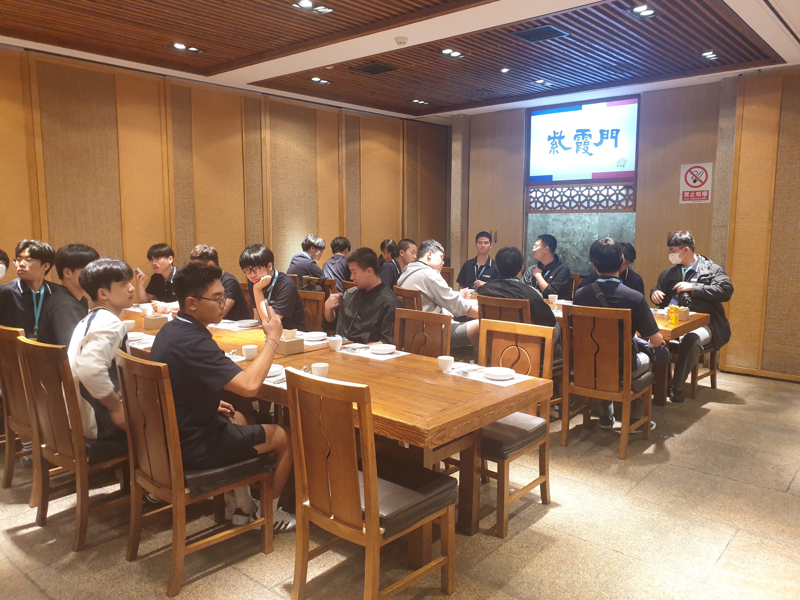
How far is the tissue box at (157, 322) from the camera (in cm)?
441.3
